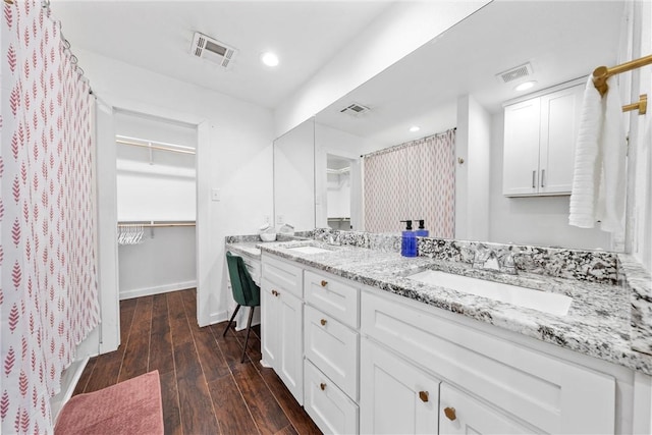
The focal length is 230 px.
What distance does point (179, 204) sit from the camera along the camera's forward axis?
340 centimetres

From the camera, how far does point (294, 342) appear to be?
4.38ft

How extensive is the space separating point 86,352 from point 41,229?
1394mm

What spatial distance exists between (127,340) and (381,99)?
9.48 feet

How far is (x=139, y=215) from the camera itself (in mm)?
3105

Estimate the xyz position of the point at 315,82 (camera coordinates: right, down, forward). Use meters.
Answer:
(-0.10, -1.24, 2.13)

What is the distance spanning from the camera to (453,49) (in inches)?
45.5

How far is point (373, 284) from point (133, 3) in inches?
84.6

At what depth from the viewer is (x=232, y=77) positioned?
2184 millimetres

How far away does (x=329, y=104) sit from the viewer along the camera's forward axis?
197 centimetres

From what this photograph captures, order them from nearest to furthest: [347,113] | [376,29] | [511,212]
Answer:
1. [511,212]
2. [376,29]
3. [347,113]

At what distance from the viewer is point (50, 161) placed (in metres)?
1.14

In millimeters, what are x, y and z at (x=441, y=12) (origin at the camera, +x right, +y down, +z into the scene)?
(588, -1040, 1182)

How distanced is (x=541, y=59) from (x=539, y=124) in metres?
0.24

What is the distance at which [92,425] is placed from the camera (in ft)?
3.94

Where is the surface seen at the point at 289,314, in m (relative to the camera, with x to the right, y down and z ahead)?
(-0.21, 0.58, 1.38)

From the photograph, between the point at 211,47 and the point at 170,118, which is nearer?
the point at 211,47

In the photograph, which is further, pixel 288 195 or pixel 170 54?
pixel 288 195

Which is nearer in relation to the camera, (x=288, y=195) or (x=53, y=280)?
(x=53, y=280)

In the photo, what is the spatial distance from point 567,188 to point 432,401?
885 millimetres

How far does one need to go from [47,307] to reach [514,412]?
1.81m

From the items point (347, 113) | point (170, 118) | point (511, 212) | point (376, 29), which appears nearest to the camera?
point (511, 212)

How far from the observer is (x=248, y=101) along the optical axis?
2.61 meters
